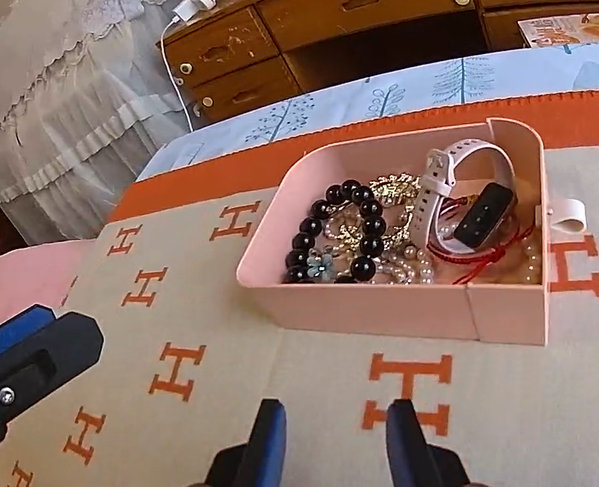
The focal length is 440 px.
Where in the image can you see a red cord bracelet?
(485, 256)

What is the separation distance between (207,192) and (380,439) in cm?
32.9

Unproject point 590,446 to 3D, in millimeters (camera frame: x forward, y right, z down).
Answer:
(146, 127, 86)

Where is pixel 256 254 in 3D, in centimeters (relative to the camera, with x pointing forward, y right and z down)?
(27.9, -2.7, 0.7)

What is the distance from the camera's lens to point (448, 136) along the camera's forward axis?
10.57 inches

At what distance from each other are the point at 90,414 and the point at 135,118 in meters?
1.110

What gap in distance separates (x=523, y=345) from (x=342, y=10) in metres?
0.919

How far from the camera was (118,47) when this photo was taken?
118.2cm

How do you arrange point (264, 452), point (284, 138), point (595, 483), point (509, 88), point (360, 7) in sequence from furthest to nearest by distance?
point (360, 7) → point (284, 138) → point (509, 88) → point (595, 483) → point (264, 452)

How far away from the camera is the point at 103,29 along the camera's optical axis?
3.801 ft

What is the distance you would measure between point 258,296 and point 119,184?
1440 mm

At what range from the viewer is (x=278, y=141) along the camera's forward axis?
0.458 m

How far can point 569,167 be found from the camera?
257 mm

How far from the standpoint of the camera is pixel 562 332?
0.619 feet

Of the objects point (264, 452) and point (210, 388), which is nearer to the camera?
point (264, 452)

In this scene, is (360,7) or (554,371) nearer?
(554,371)

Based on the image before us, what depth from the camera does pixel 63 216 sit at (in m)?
1.753

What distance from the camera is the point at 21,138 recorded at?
1.526 meters
